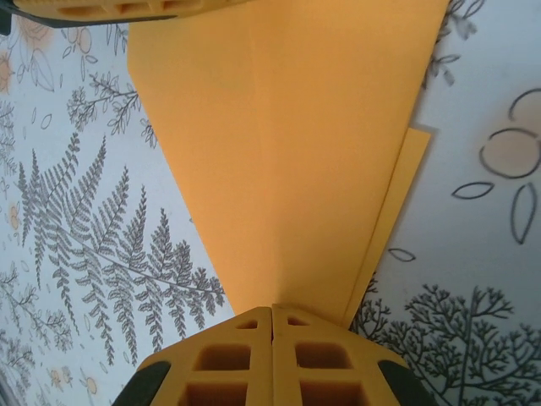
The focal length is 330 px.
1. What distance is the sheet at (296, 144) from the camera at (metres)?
0.082 m, roughly.
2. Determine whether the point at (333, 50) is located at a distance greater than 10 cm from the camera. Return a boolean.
false
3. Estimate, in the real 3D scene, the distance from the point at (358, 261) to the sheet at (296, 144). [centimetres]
Estimated: 3.2 cm.
